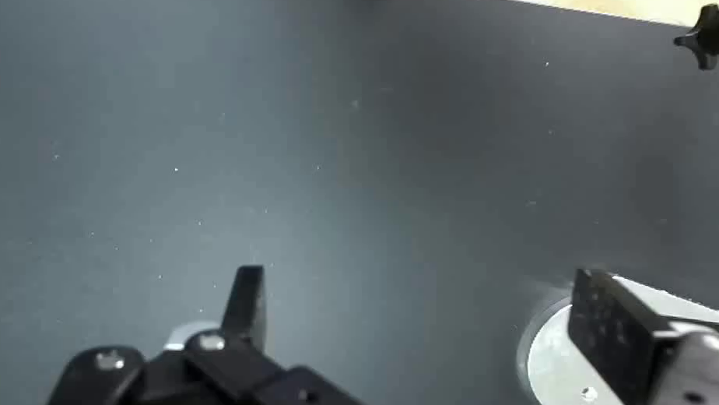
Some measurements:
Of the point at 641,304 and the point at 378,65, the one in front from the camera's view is the point at 641,304.
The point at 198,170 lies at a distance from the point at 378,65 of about 21.1 centimeters.
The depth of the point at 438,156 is 59.4 centimeters.
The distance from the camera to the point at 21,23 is 54.0 centimeters.
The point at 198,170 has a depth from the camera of 57.6 centimeters.
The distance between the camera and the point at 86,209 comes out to 57.3 centimeters.
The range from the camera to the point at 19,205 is 56.6 centimeters.
